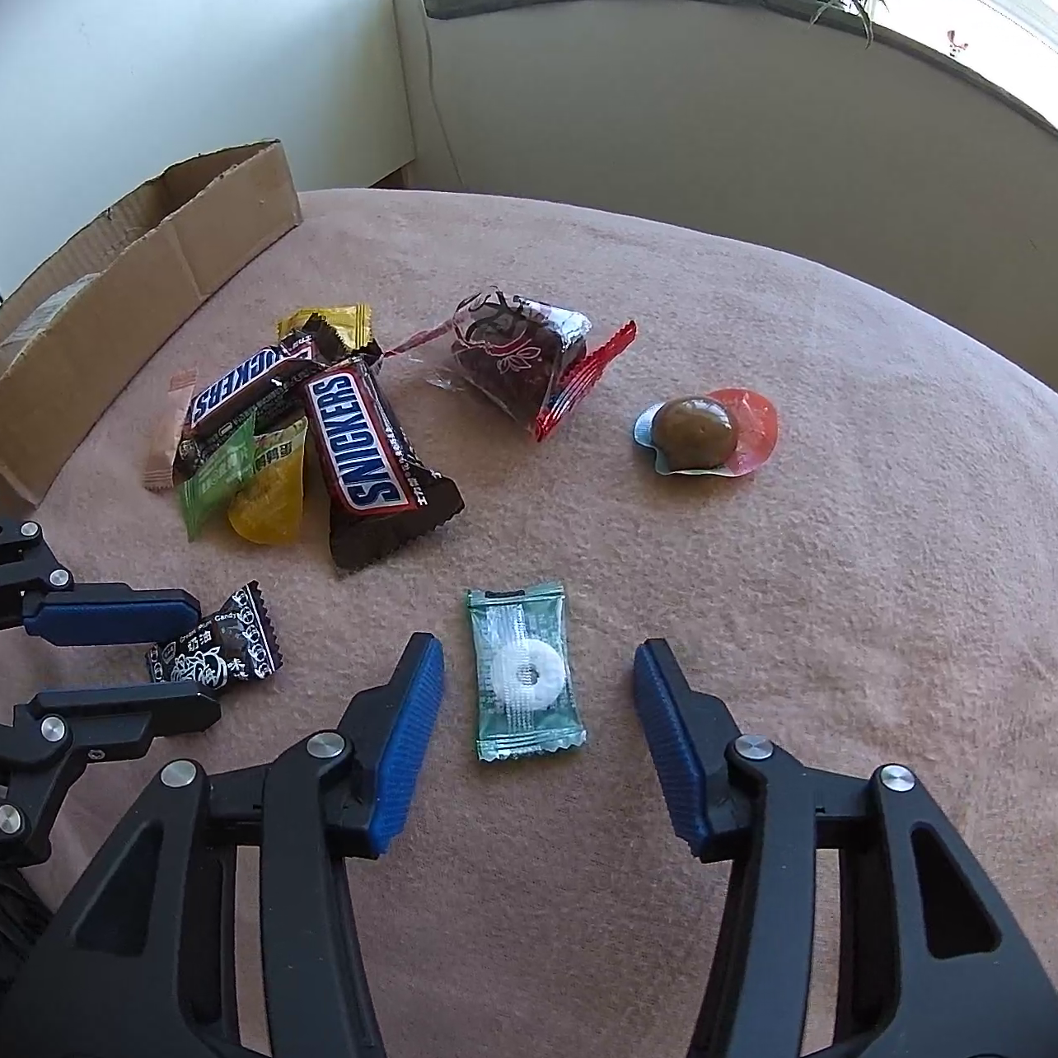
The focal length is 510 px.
What camera-frame translation would place the yellow wrapper at pixel [266, 507] exactly where the small round brown sweet at pixel [692, 429] is (left/right, up/down, forward/back)? (in cm) No need to be exact.
Right by 13 centimeters / up by 2 centimeters / forward by 1 centimeter
To get to the yellow wrapper, must the green mint packet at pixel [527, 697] move right or left in the picture?
Left
So the gripper opens to 1 centimeter. Is the green mint packet narrow enough for it? Write 1 for yes and 0 for no.
0
hey, quick one: which side does the cardboard box at pixel [184, 232] need to scoot toward to be centred horizontally in the picture?
Right
For the cardboard box at pixel [184, 232] to reach the green mint packet, which depth direction relative to the camera is needed: farther or closer?
Closer
